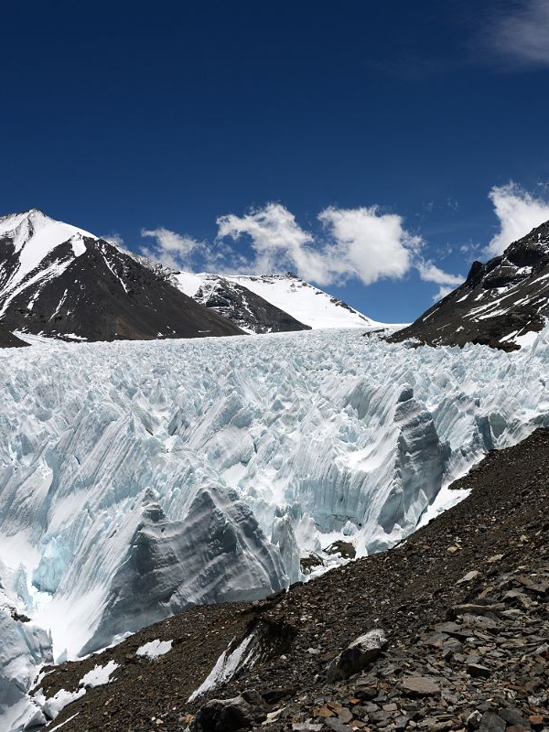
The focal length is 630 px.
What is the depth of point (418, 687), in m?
3.95
